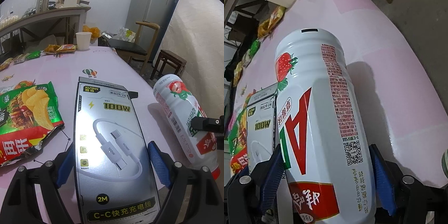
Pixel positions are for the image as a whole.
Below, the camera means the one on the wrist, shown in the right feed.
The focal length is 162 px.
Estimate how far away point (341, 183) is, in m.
0.085
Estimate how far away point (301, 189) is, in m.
0.088
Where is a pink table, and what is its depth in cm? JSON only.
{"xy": [403, 98], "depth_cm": 13.7}
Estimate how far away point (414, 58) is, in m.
0.158
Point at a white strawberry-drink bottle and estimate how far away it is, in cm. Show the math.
Pixel: (321, 119)
Opposite edges: (283, 160), (367, 143)
Size in the image = sqrt((367 - 283)**2 + (160 - 143)**2) = 86 px
Actual size ~ 5.4 cm
Depth = focal length * actual size / size in the image = 162 * 5.4 / 86 = 10.2 cm
